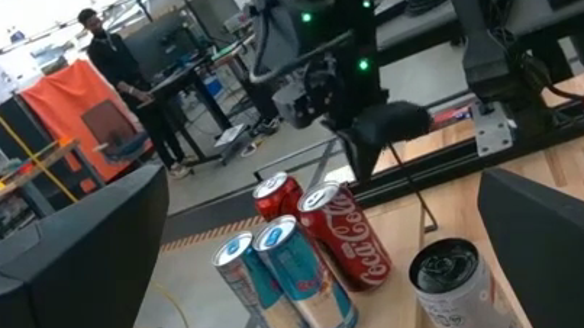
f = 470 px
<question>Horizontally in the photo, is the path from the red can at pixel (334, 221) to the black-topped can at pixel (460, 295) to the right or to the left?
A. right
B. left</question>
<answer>A</answer>
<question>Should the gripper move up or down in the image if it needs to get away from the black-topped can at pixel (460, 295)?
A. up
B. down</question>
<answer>A</answer>
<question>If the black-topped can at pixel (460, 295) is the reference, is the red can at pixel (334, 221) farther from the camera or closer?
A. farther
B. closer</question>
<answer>A</answer>
